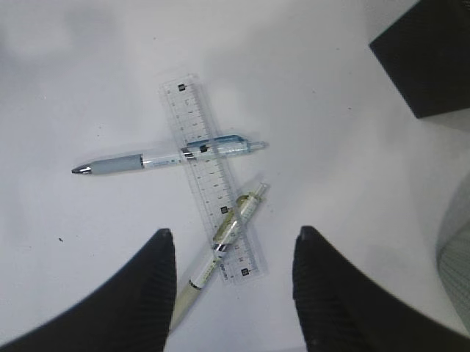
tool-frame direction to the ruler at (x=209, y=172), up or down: down
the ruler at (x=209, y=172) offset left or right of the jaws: 1.6 centimetres to the left
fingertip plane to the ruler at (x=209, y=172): 16.0 centimetres
